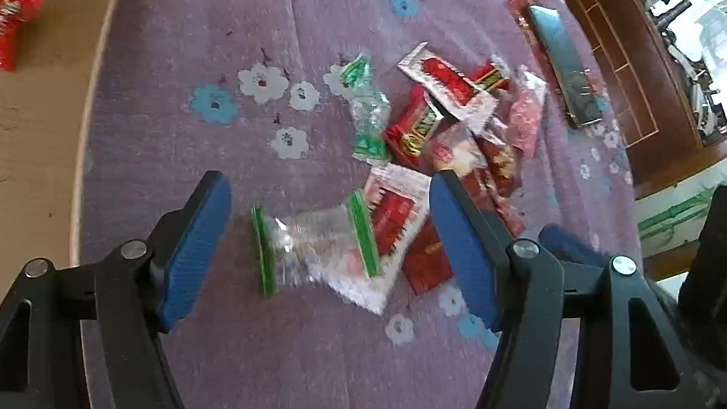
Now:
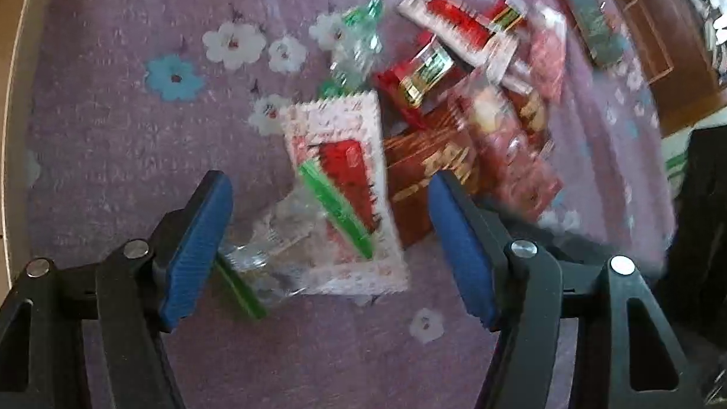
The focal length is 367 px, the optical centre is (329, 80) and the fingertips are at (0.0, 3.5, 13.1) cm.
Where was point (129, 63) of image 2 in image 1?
[178, 87]
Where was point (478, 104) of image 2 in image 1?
[456, 152]
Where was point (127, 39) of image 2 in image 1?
[176, 67]
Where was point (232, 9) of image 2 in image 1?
[263, 53]
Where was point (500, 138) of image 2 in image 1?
[473, 182]
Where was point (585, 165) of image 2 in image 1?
[553, 213]
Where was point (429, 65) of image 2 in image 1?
[420, 116]
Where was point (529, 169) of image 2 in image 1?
[496, 211]
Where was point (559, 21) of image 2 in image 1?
[541, 83]
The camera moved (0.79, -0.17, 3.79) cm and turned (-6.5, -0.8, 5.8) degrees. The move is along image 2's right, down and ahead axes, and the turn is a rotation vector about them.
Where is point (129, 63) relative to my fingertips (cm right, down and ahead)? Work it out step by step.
In image 1: (178, 87)
Lens distortion: too large to triangulate
Depth ≈ 12.9 cm
Right of the camera ≈ -7.9 cm
Down from the camera ≈ -0.7 cm
From the fingertips = (right, down, depth) - fingertips = (-7.9, -0.7, 12.9) - (0.0, 3.5, 13.1) = (-7.9, -4.2, -0.2) cm
Between the fingers? no
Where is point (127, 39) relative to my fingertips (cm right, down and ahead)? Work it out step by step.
In image 1: (176, 67)
Lens distortion: too large to triangulate
Depth ≈ 13.2 cm
Right of the camera ≈ -8.2 cm
Down from the camera ≈ -1.7 cm
From the fingertips = (right, down, depth) - fingertips = (-8.2, -1.7, 13.2) - (0.0, 3.5, 13.1) = (-8.2, -5.2, 0.1) cm
Between the fingers? no
